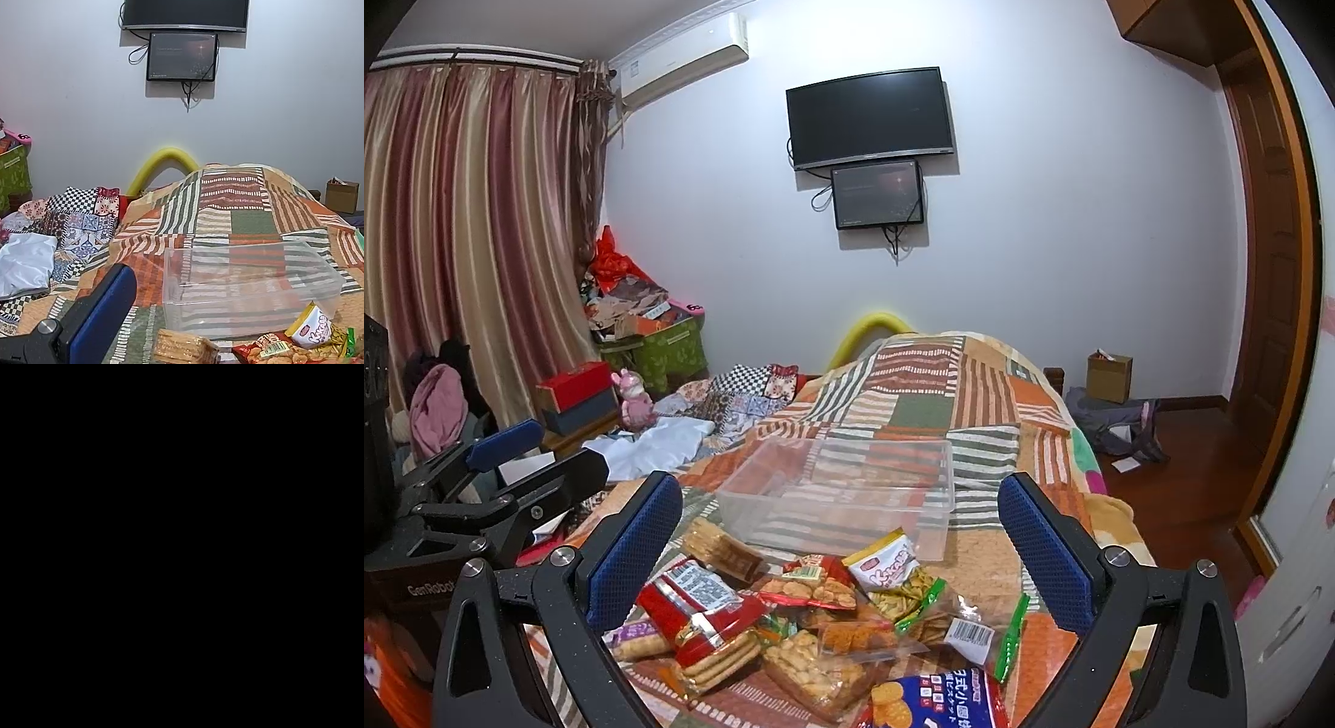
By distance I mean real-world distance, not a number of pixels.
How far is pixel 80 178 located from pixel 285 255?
5.281 feet

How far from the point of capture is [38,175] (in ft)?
6.018

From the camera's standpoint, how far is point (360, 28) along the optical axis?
4.847 feet

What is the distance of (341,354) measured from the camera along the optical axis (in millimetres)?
283

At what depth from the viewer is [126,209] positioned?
3.859ft

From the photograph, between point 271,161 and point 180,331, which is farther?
point 271,161

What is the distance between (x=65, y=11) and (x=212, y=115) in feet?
4.034

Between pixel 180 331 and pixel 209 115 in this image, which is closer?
pixel 180 331

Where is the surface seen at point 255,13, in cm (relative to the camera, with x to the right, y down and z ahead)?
(39.6, -104.9, 150.2)

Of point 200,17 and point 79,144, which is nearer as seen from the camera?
point 200,17

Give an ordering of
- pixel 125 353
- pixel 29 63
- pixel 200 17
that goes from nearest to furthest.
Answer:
pixel 125 353 < pixel 200 17 < pixel 29 63

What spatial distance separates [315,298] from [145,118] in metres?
1.546

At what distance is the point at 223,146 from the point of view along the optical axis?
69.77 inches

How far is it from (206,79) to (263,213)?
1095 millimetres

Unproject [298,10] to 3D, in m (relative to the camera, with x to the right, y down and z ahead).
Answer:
(0.673, -1.115, 1.477)

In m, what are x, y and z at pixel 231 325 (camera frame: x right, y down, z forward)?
(0.059, 0.195, 0.348)

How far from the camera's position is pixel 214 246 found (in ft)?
1.944

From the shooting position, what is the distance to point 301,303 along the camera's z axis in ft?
1.120

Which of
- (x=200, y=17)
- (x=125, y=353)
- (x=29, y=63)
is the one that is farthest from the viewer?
(x=29, y=63)

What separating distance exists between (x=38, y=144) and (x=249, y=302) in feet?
6.046

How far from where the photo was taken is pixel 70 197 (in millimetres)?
1164

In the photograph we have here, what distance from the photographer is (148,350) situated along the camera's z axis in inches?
13.37

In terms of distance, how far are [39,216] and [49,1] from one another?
1400 millimetres
